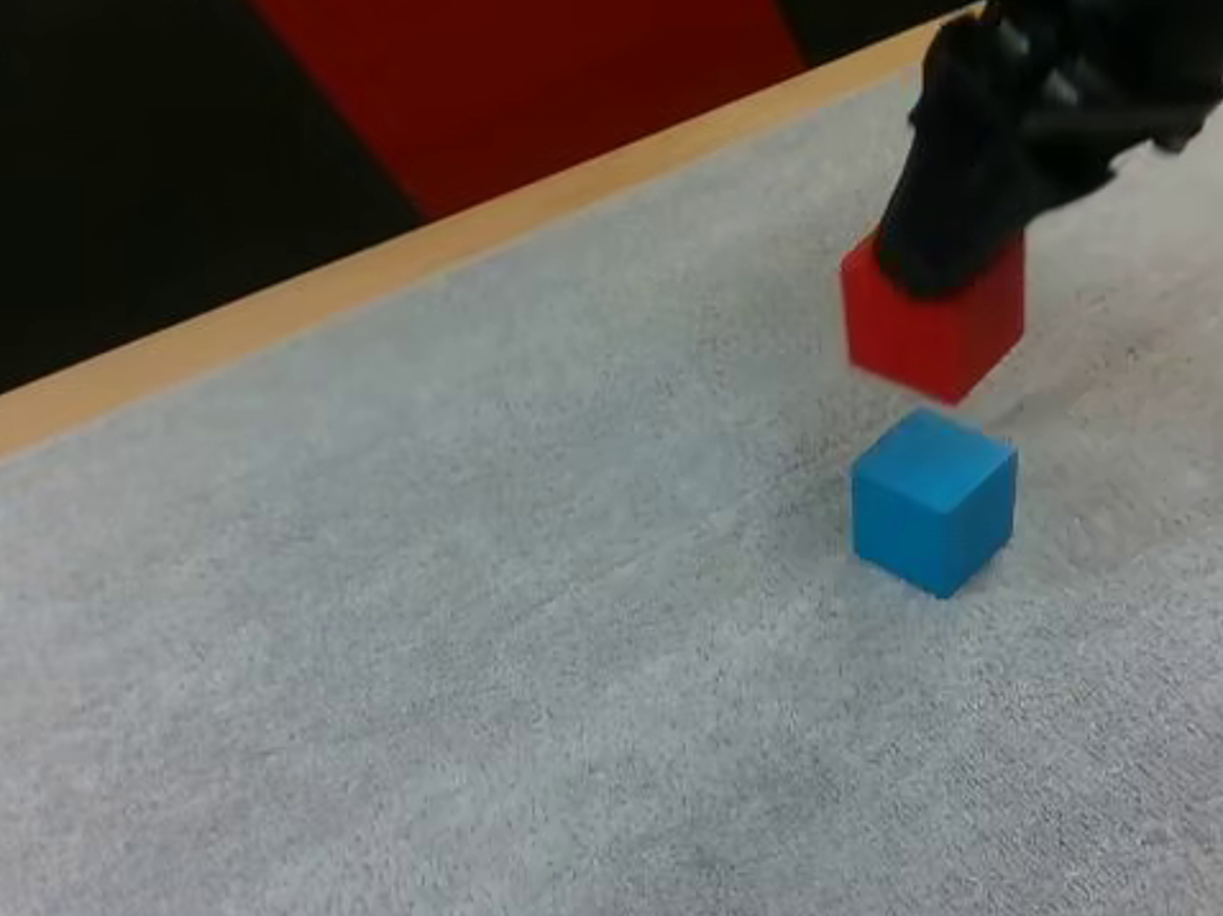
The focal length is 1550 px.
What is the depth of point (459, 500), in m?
0.547
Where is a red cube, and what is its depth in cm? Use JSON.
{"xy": [935, 333], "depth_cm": 43.0}
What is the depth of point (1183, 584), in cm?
49.3
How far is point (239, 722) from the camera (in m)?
0.481
